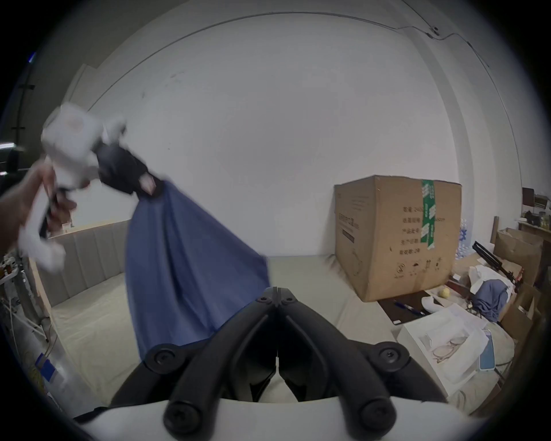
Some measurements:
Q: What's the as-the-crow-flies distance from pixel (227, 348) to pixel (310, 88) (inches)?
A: 57.0 inches.
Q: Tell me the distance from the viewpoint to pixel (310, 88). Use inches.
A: 38.4 inches.
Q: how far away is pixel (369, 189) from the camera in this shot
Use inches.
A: 20.9 inches.
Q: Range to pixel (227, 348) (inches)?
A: 2.0 inches.
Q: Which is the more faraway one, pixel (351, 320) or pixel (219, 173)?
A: Pixel (219, 173).
